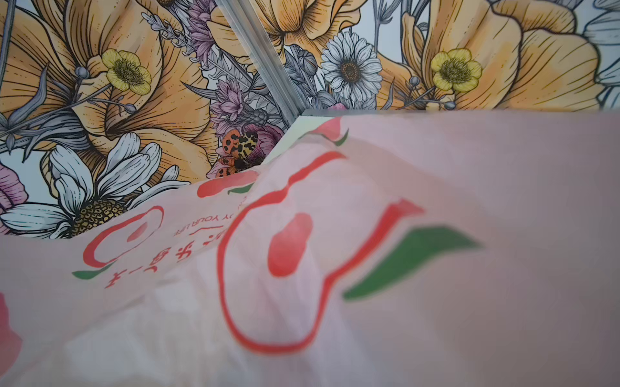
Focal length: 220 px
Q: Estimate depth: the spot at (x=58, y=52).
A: Approximately 0.301 meters.
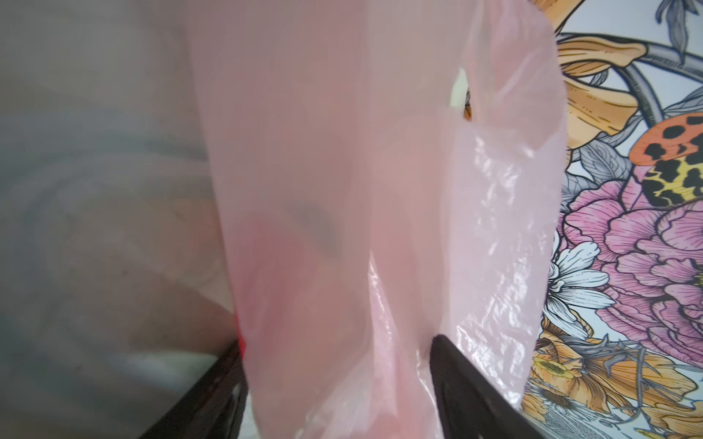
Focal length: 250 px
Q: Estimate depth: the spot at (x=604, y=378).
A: Approximately 0.448 meters.
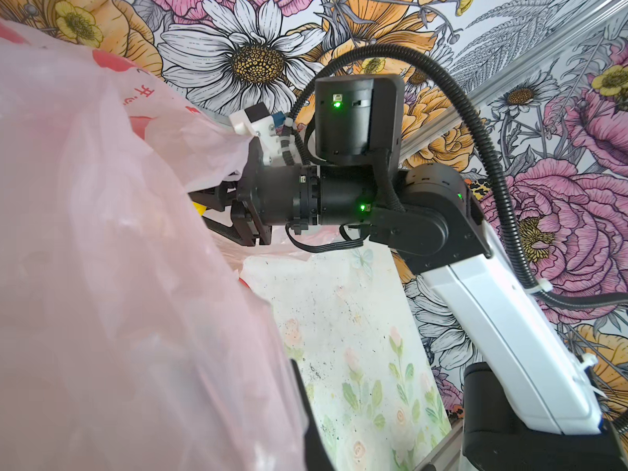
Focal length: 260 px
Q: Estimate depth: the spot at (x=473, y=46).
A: Approximately 0.630 meters.
